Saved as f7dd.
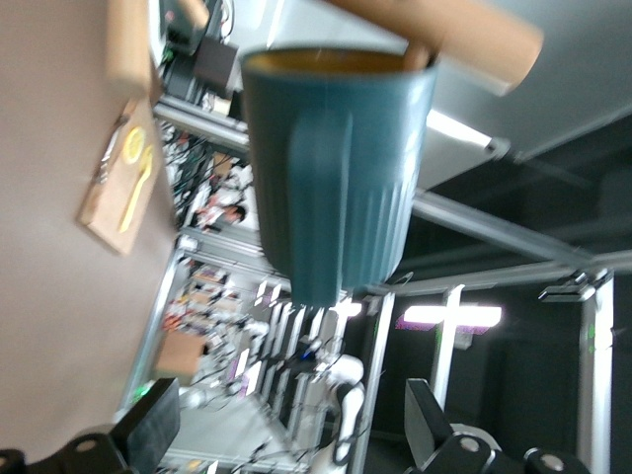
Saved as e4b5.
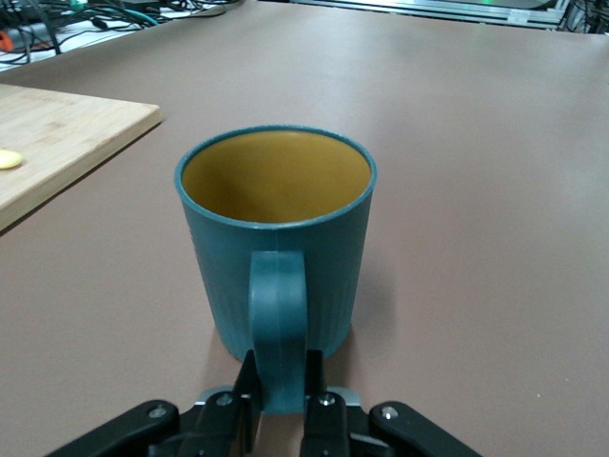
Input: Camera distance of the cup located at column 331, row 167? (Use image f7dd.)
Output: 146 millimeters.
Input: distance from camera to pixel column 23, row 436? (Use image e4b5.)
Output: 150 millimeters.
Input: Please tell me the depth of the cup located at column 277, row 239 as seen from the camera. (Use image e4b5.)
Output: 118 millimeters.
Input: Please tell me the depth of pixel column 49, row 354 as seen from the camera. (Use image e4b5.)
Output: 179 millimeters.
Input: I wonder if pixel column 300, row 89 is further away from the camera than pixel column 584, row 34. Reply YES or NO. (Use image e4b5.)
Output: NO.
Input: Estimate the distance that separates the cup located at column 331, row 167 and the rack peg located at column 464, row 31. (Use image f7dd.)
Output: 72 millimeters.
